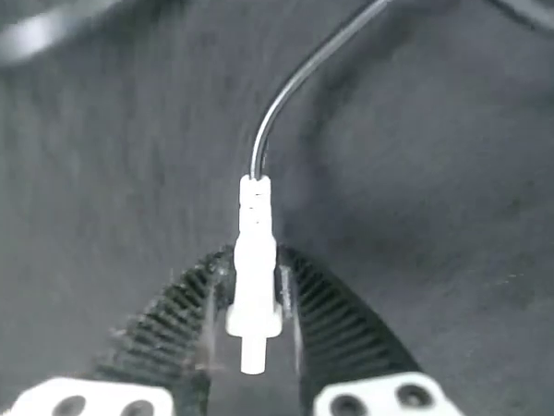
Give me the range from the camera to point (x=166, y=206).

Roughly 138 millimeters.

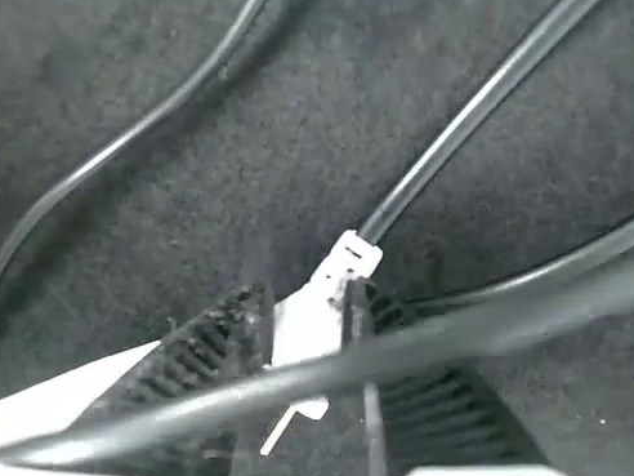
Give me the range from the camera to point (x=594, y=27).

Roughly 107 millimeters.

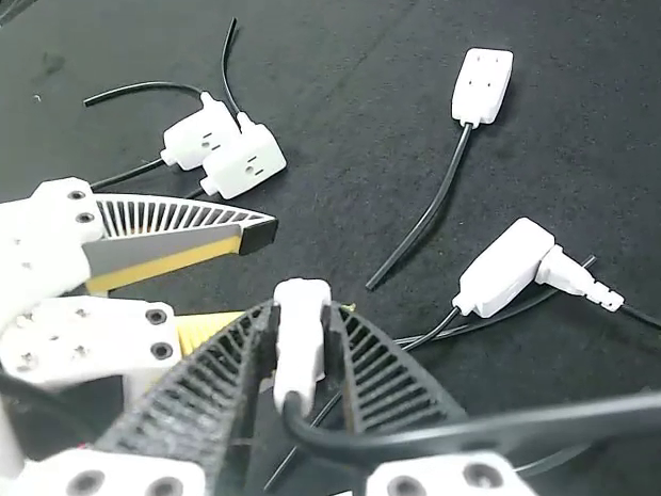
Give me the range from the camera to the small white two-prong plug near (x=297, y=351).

Roughly 115 millimeters.

